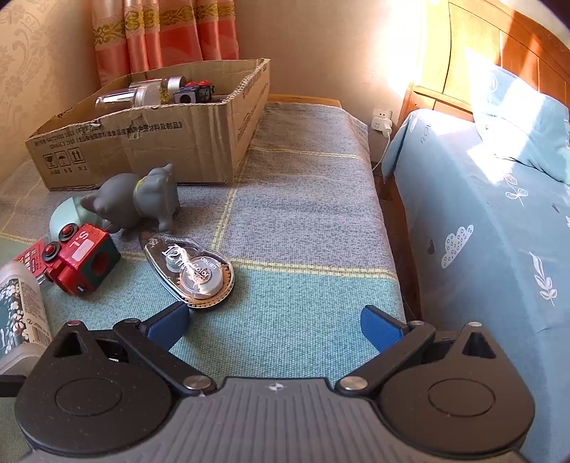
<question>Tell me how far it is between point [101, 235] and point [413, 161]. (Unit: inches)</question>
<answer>35.2 inches</answer>
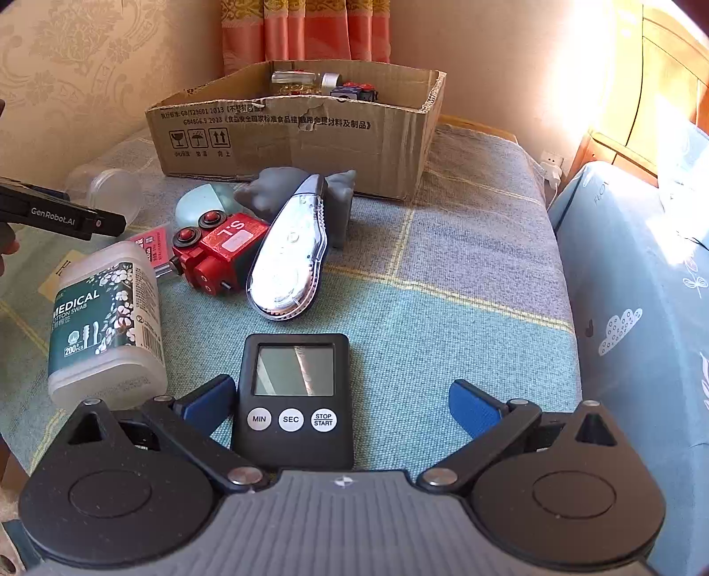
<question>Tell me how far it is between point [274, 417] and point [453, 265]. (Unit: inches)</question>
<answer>6.0 inches</answer>
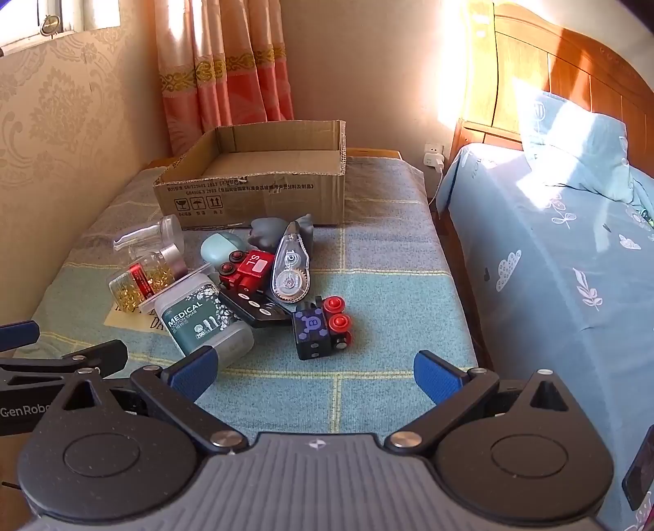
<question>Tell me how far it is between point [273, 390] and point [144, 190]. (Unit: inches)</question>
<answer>17.9 inches</answer>
